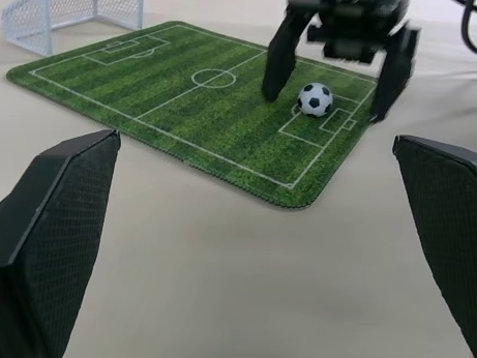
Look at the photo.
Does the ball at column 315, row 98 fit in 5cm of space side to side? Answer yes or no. Yes.
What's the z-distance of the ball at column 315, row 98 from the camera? Approximately 26.4cm.
